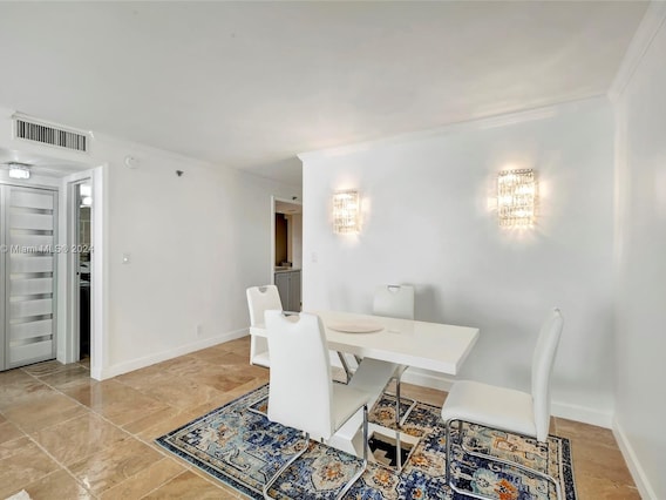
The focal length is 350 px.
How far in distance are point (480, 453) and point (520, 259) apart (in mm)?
1496

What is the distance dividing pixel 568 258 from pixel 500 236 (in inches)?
19.6

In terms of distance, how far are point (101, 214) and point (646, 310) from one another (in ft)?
14.0

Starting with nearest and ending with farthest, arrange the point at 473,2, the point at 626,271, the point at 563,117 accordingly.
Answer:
the point at 473,2
the point at 626,271
the point at 563,117

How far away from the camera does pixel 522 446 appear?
2.33m

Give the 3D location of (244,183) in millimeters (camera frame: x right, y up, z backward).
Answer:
(-1280, 952, -4931)

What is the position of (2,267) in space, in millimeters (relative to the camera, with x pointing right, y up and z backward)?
(-3433, -176, -3459)

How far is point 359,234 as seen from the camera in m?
3.66

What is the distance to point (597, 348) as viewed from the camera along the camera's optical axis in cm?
266

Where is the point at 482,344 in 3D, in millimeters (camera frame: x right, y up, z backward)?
(1271, -806, -3018)

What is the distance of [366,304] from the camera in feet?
11.8

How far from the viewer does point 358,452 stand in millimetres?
2228

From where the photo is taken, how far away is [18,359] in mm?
3618

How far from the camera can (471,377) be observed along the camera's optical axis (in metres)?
3.07

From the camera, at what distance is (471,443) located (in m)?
2.36

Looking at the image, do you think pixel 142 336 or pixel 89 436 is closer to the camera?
pixel 89 436

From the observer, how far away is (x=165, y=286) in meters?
3.94

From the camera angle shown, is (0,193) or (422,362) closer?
(422,362)

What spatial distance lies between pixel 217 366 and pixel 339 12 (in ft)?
11.3

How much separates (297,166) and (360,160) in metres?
1.18

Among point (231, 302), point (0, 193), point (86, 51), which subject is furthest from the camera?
point (231, 302)

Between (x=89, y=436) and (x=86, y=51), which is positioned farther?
(x=89, y=436)

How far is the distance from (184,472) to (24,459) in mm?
1047
